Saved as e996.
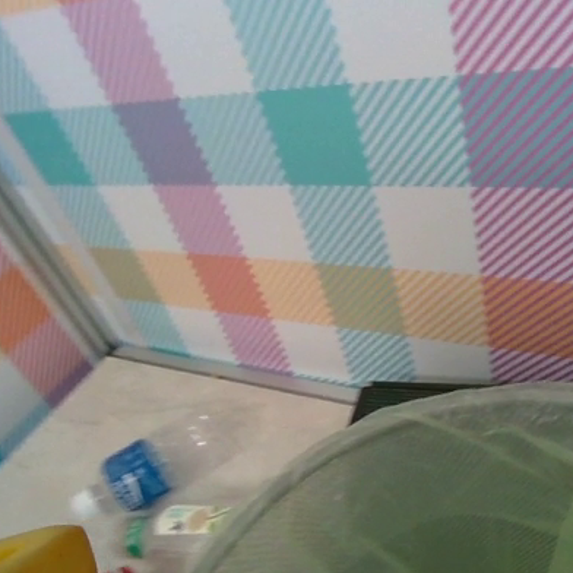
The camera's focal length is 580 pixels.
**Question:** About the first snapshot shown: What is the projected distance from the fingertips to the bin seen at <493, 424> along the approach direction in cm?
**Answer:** 14.3 cm.

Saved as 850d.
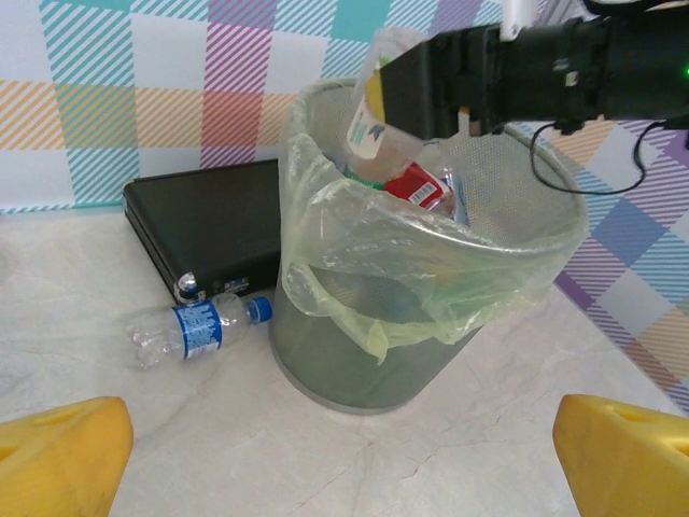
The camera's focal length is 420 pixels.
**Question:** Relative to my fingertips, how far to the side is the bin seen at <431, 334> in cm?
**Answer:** 7.1 cm to the right.

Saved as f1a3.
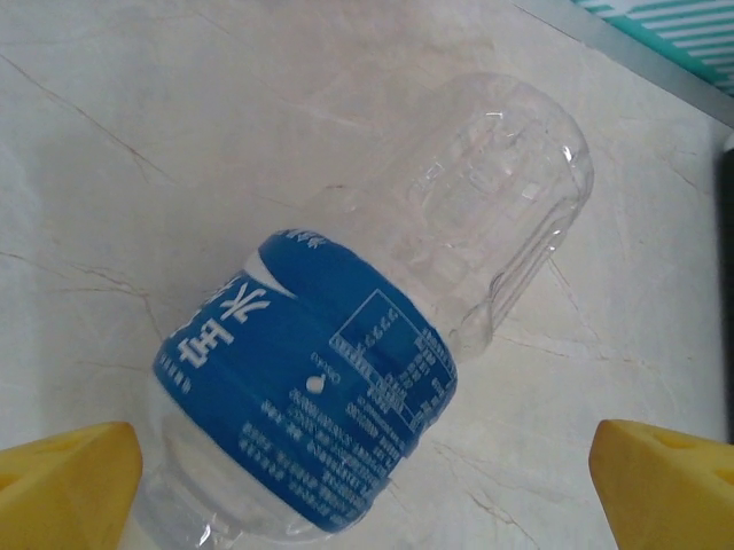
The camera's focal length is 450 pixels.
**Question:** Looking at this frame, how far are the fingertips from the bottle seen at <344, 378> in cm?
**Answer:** 1.8 cm.

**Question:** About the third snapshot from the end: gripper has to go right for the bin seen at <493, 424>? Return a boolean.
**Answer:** True

